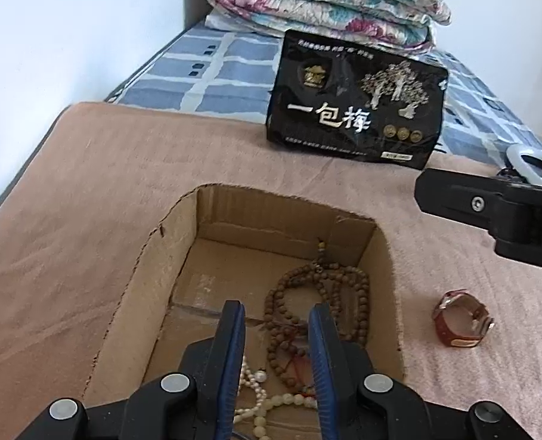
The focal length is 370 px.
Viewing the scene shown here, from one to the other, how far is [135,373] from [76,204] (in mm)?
211

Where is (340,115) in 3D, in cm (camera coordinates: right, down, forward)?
(8.8, -13.3, 45.3)

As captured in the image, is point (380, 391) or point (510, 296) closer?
point (380, 391)

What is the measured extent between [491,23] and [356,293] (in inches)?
64.63

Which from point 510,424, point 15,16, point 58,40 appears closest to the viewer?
point 510,424

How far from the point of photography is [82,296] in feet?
0.90

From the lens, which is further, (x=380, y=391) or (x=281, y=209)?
(x=281, y=209)

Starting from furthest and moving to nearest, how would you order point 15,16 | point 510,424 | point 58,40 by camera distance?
point 58,40, point 15,16, point 510,424

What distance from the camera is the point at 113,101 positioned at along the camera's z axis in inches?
22.46

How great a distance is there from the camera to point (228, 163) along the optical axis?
44.2 cm

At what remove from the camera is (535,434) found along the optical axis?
21.8 centimetres

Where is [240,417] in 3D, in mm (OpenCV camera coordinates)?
(-20, 130, 218)

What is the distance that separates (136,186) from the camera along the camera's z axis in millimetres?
386

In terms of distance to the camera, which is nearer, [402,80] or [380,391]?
[380,391]

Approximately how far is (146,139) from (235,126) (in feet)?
0.41

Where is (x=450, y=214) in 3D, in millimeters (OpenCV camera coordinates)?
(68, -2, 128)

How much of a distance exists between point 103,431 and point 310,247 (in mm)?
277

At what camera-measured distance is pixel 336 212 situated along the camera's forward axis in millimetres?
308

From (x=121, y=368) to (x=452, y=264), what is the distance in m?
0.34

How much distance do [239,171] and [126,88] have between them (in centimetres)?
34.2

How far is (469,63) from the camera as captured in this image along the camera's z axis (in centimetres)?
141.6

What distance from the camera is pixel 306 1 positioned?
3.031 ft

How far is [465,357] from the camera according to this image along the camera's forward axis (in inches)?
11.03
